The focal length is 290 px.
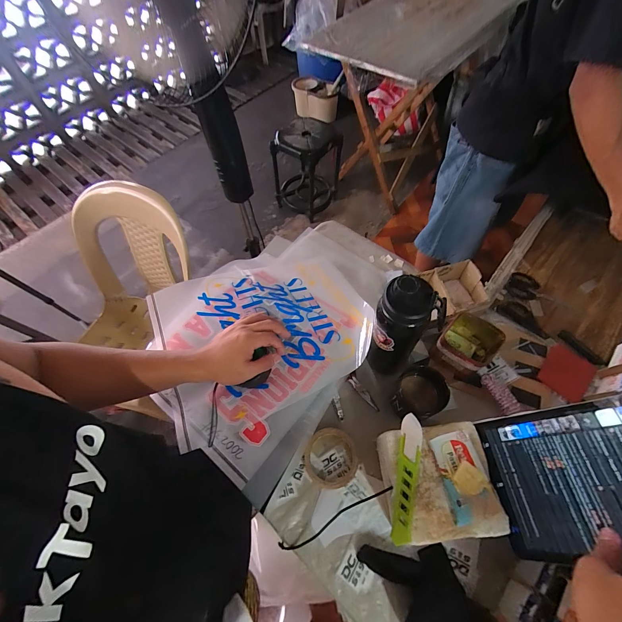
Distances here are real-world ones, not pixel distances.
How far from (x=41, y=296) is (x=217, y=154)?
1129 millimetres

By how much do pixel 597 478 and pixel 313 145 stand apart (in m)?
1.649

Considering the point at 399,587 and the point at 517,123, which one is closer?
the point at 399,587

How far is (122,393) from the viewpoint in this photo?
412 mm

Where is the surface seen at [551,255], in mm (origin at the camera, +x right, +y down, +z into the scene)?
(623, -142, 761)

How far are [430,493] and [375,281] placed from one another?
0.417 metres

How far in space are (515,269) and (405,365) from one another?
43.1cm

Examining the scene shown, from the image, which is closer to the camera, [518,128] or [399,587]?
[399,587]

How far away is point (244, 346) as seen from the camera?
438 millimetres

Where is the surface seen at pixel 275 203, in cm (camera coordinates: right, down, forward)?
(-22.3, -68.3, 186.8)

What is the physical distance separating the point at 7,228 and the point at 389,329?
2717 millimetres

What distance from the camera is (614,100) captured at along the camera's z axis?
21.40 inches

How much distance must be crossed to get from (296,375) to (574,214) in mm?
881

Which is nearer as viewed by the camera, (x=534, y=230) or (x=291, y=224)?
(x=534, y=230)

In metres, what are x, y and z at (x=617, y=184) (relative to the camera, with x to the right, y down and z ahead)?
(0.602, -0.250, 0.578)

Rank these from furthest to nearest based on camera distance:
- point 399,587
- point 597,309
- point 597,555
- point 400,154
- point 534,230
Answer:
point 400,154 → point 534,230 → point 597,309 → point 399,587 → point 597,555

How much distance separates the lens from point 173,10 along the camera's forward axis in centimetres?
50.3

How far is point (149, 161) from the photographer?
2252 mm

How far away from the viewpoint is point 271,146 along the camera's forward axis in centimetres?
150.7

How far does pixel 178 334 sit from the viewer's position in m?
0.527

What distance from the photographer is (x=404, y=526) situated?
38.0 centimetres

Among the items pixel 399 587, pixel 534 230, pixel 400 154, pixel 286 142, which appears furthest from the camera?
pixel 400 154

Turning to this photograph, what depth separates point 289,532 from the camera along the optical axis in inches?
18.80
